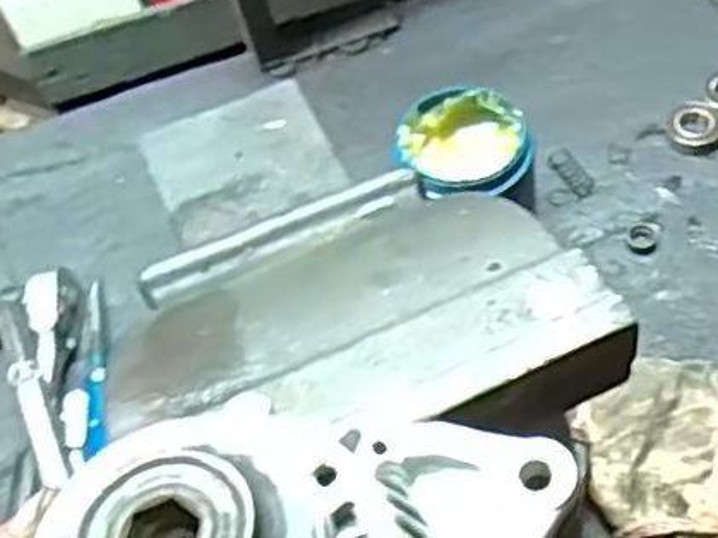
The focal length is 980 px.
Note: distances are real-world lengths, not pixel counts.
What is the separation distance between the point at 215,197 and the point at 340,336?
218 millimetres

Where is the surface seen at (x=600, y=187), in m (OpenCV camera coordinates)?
(0.180, -0.062, 0.724)

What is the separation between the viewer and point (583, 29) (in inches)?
32.01

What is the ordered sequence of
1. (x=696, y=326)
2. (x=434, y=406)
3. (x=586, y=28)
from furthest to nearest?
(x=586, y=28) > (x=696, y=326) > (x=434, y=406)

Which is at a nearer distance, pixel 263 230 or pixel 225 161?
pixel 263 230

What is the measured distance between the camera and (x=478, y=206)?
17.62 inches

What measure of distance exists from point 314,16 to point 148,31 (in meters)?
0.128

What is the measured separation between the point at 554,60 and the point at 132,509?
62.4 centimetres

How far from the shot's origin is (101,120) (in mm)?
845

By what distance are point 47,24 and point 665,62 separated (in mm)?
518

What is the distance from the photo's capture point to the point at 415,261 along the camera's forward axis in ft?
1.374

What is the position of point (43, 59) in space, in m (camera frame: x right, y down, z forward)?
(-0.226, -0.154, 0.835)

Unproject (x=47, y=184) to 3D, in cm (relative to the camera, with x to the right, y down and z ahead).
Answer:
(-22.3, -5.9, 81.9)

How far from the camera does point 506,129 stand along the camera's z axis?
672 millimetres

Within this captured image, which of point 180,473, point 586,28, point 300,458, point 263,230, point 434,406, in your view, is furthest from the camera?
point 586,28

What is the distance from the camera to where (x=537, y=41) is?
2.672 ft

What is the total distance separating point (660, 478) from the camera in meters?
0.564

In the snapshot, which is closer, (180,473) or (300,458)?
(180,473)

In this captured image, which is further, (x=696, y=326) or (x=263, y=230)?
(x=696, y=326)

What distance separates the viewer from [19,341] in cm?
67.9

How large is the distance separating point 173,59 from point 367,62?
15.0cm

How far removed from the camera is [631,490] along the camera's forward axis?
56.3 centimetres

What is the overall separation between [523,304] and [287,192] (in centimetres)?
23.2
